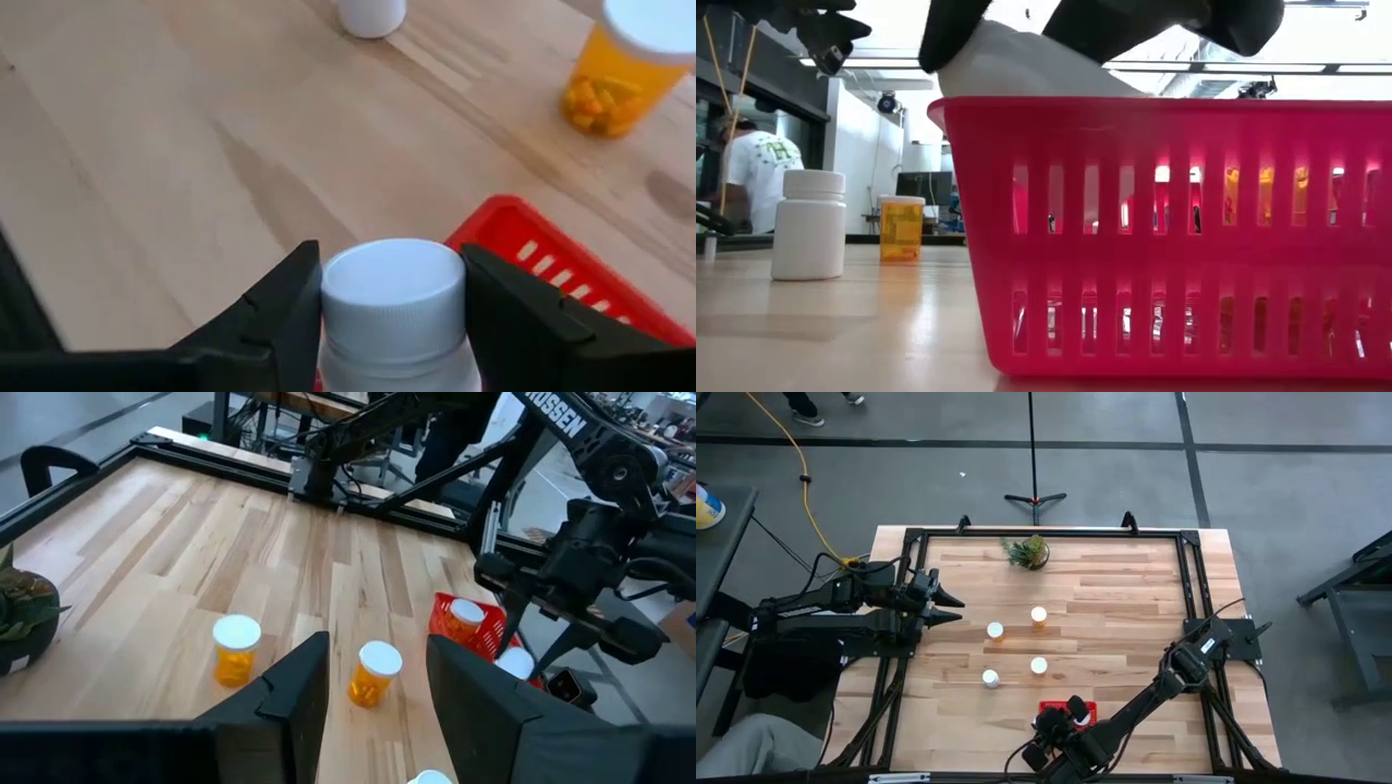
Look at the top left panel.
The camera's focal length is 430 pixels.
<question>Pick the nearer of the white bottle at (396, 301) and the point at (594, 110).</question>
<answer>white bottle at (396, 301)</answer>
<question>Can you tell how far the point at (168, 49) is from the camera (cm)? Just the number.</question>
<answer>27.1</answer>
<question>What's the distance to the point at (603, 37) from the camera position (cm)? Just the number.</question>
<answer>16.2</answer>
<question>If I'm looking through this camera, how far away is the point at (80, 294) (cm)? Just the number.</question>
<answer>21.3</answer>
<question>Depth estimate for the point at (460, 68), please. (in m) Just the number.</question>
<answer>0.235</answer>
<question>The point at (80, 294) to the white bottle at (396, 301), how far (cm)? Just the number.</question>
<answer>19.1</answer>
